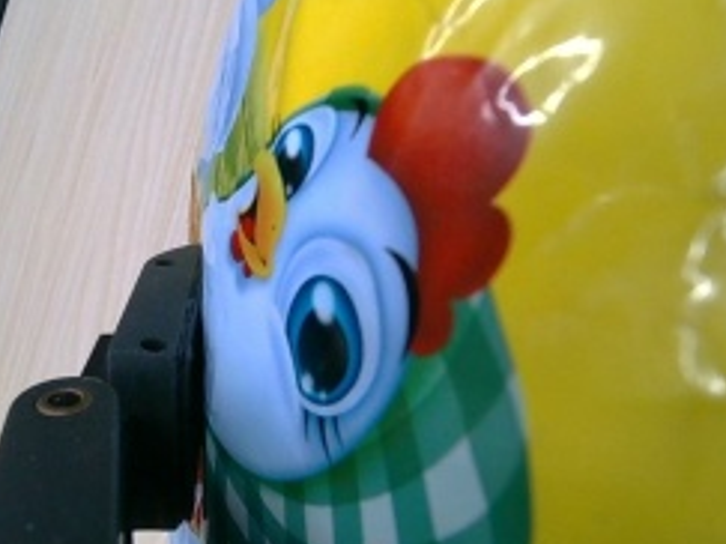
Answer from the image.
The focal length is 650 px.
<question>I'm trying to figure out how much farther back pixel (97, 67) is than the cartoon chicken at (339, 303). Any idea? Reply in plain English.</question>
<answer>From the viewpoint, pixel (97, 67) is farther than the cartoon chicken at (339, 303) by approximately 27.0 cm.</answer>
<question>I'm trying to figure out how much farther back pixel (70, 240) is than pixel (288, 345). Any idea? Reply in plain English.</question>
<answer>From the viewpoint, pixel (70, 240) is farther than pixel (288, 345) by approximately 24.7 cm.</answer>
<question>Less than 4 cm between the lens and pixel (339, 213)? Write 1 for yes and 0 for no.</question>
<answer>0</answer>
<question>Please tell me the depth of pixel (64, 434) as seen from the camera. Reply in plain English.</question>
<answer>Relative to the camera, pixel (64, 434) sits at a depth of 6.9 cm.</answer>
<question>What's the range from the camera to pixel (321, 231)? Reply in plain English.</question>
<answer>The estimated depth of pixel (321, 231) from the camera is 6.9 cm.</answer>
